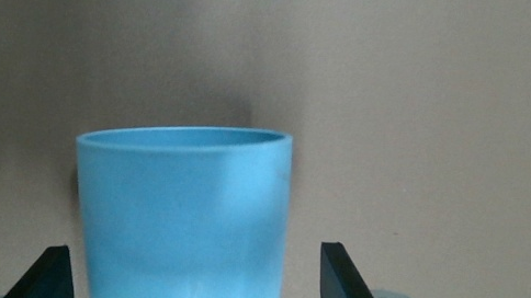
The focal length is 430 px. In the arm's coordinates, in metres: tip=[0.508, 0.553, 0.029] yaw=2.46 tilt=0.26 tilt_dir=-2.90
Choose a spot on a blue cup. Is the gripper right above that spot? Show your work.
Blue cup: pixel (184, 204)
Going straight down, the gripper lands at: (197, 269)
Offset right in the picture ≈ -0.006 m
Offset up in the picture ≈ 0.028 m
Picture right, in the arm's axes = (cos(yaw), sin(yaw)) = (cos(2.46), sin(2.46)) = (-0.777, 0.630)
Picture up, in the arm's axes = (-sin(yaw), cos(yaw)) = (-0.630, -0.777)
Move = offset right × picture right + offset up × picture up = -0.006 × (-0.777, 0.630) + 0.028 × (-0.630, -0.777) = (-0.013, -0.026) m
New position = tip + move = (0.508, 0.553) + (-0.013, -0.026) = (0.495, 0.527) m
Distance to move = √((-0.013)² + (-0.026)²) = 0.029 m
Lined up (within 0.02 m)? 0.029 ≥ 0.02, so no
